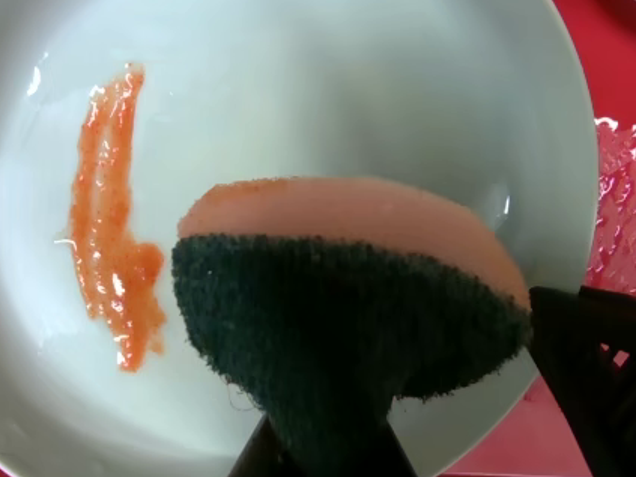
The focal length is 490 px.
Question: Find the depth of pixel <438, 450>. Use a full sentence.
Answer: From the viewpoint of this photo, pixel <438, 450> is 15.5 cm away.

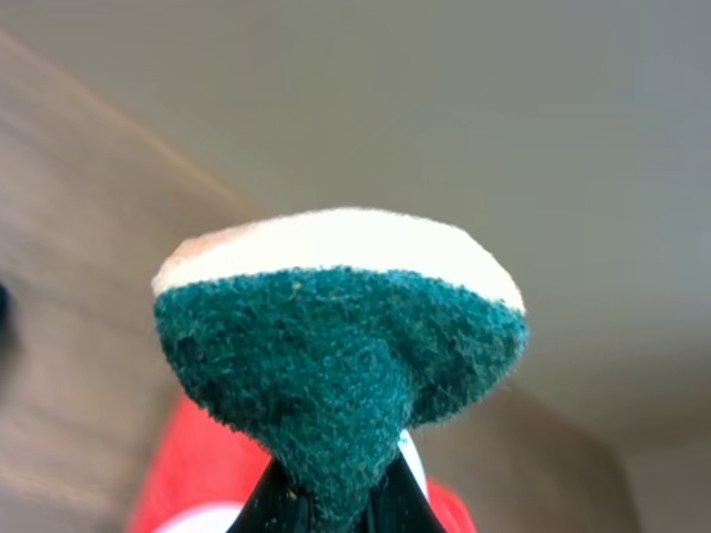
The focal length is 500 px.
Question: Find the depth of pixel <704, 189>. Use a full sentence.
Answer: From the viewpoint of this photo, pixel <704, 189> is 54.1 cm away.

